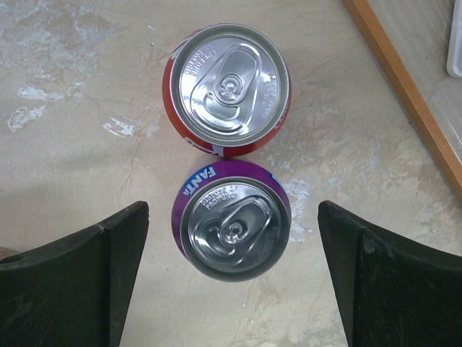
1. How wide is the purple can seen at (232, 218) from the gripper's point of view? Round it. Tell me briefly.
roughly 6 cm
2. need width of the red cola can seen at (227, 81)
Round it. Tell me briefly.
I'd estimate 6 cm.
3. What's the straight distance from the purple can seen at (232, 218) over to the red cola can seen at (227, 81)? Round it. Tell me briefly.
6 cm or so.
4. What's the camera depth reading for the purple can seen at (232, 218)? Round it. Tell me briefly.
Maybe 14 cm.
